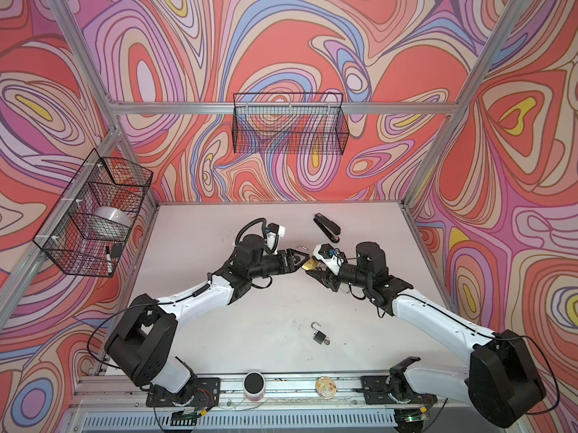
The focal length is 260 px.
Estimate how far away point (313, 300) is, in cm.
93.3
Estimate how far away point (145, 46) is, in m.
0.80
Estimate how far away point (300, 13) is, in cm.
76.1
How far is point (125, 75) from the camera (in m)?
0.85
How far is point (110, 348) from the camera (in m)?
0.45
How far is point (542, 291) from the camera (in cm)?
65.2
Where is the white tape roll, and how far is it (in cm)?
(112, 222), 70.7 cm
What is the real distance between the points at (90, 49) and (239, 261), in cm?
78.2
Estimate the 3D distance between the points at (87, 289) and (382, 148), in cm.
118.3
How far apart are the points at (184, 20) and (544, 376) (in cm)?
133.3
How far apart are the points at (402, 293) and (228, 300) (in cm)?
39.3
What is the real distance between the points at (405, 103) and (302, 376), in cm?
98.1
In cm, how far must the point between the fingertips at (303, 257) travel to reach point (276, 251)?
11.0
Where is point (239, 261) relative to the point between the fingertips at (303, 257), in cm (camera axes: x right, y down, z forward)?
-17.8, -0.6, -13.7
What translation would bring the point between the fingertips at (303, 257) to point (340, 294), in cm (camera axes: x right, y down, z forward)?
15.2, 14.9, 15.4
